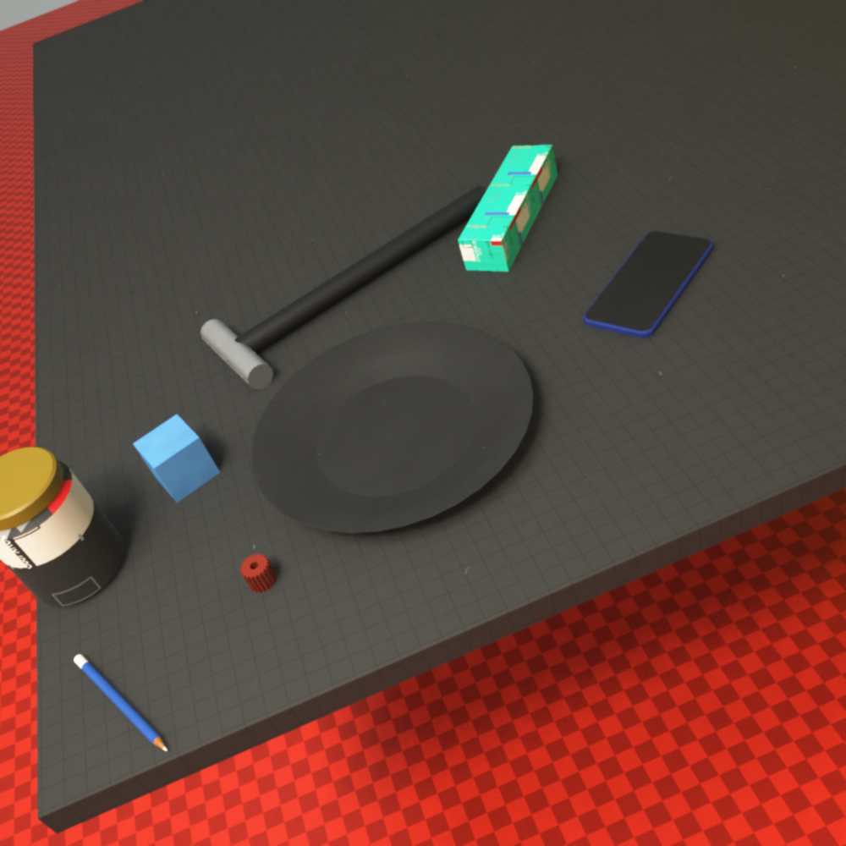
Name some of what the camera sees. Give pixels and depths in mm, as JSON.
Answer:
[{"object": "block", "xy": [177, 458], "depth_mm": 815}, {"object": "phone", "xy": [648, 283], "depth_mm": 869}]

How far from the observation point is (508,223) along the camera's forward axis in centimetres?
94.0

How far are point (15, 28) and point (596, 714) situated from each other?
174.08 inches

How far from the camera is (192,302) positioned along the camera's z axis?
1060mm

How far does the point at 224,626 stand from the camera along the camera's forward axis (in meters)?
0.725

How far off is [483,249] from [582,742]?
745 mm

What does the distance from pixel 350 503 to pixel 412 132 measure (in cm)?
62.1

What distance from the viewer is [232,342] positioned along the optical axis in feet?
3.084

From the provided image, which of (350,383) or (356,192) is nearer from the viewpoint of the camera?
(350,383)

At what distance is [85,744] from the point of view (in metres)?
0.682

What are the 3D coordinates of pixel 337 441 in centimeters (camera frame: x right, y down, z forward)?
(-7.4, 1.6, 83.3)

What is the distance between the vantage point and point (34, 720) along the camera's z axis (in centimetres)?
159.8

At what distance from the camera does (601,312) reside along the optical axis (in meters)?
0.858

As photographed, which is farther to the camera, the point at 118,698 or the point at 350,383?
the point at 350,383

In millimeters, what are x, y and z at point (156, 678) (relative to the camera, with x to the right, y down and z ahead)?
(-197, 190, 706)

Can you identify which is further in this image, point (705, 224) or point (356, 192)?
point (356, 192)

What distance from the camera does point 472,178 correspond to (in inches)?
43.05

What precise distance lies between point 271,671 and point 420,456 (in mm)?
214
